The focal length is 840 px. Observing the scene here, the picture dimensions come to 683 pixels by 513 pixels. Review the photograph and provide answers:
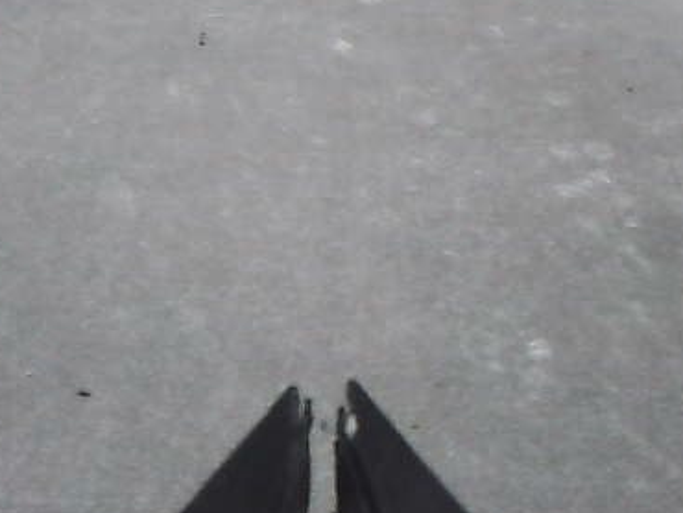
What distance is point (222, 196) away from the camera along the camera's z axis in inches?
13.49

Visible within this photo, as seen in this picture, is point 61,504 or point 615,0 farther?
point 615,0

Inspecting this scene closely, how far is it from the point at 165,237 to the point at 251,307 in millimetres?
50

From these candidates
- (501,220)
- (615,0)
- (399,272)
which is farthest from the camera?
(615,0)

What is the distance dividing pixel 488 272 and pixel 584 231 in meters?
0.057

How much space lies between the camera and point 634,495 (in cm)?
25.6

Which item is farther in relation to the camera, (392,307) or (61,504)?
(392,307)

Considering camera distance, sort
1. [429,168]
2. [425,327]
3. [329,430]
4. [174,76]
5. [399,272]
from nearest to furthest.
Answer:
[329,430] < [425,327] < [399,272] < [429,168] < [174,76]

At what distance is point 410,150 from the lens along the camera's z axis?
0.390 m

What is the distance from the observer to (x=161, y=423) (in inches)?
9.91

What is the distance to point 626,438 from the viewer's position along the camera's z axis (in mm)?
273

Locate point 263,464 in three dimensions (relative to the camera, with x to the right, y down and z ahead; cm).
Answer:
(-0.9, 2.4, 10.0)

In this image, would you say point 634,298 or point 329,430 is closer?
point 329,430

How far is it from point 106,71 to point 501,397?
255 mm

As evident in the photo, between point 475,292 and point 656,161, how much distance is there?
151 millimetres

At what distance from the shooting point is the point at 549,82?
1.521 feet

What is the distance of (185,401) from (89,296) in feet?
0.188

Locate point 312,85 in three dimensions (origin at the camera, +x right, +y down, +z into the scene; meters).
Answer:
(-0.015, -0.088, 0.427)

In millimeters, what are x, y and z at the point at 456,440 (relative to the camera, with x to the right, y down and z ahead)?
(35, 56, 263)

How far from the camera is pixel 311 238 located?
1.082 ft

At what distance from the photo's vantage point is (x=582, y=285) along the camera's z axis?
0.330 meters

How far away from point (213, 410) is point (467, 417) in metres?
0.080

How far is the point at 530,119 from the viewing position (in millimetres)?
429
